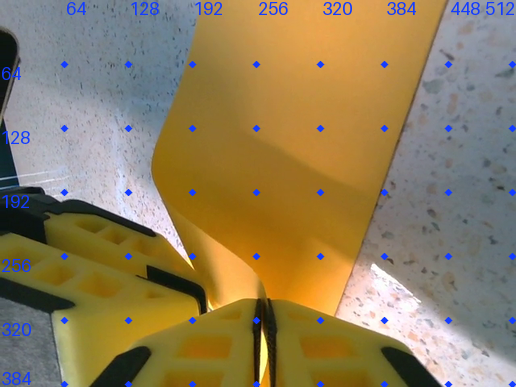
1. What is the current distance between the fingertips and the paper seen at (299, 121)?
6.3 cm
